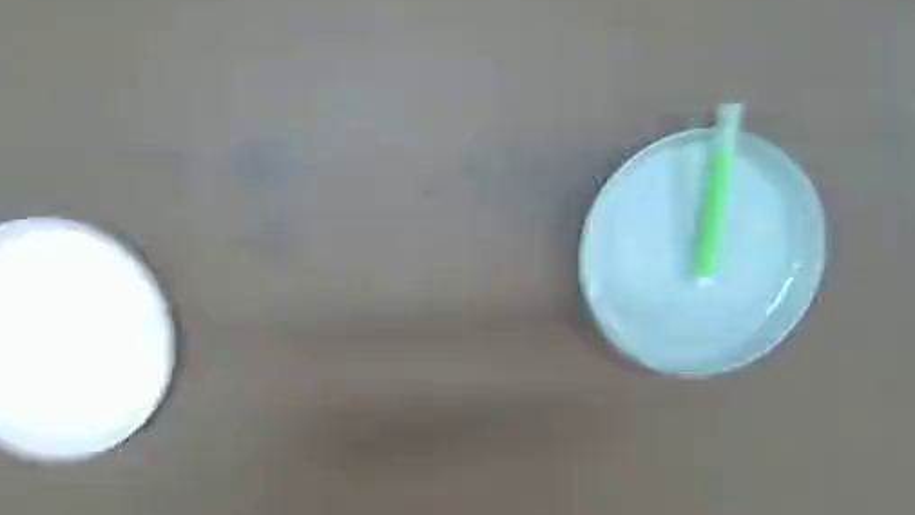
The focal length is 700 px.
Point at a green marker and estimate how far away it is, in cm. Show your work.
Pixel: (712, 225)
Opposite edges: (704, 280), (730, 104)
Size in the image = √((730 − 704)² + (280 − 104)²) = 178 px
True size ≈ 13.1 cm
Depth = focal length × true size ÷ size in the image = 700 × 13.1 ÷ 178 = 51.5 cm
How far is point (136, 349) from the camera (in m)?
0.547
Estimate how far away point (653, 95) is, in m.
0.527
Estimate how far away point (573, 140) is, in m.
0.532
